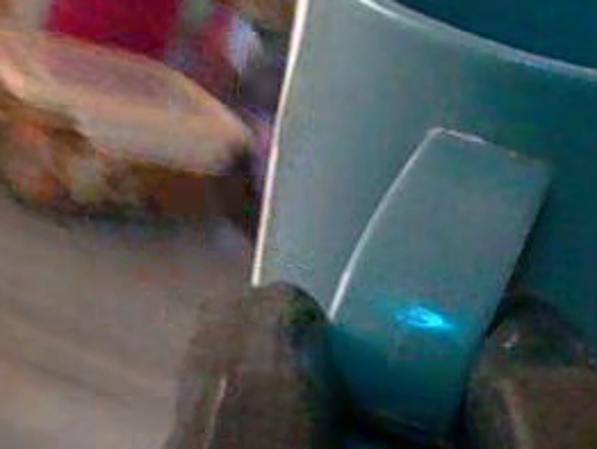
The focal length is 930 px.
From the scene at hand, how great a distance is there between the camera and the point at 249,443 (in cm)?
6.7

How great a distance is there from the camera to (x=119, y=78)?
20.56 inches

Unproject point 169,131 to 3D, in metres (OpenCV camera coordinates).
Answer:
(-0.067, -0.049, 0.484)

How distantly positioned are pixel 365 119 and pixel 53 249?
14.04 inches

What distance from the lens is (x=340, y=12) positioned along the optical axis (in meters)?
0.114

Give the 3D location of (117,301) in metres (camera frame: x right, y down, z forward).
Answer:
(-0.081, 0.035, 0.412)

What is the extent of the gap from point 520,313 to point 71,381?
0.274 meters

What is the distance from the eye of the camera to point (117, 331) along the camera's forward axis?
385 millimetres

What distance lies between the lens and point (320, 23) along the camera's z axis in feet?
0.391

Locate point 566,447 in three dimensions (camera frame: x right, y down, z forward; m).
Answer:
(0.020, 0.017, 0.067)

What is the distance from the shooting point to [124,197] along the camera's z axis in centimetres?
49.4

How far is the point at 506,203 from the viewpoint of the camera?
9.6 cm

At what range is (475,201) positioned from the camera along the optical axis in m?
0.095

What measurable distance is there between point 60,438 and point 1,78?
0.722 ft

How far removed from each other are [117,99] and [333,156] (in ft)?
1.245

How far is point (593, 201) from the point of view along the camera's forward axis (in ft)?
0.339
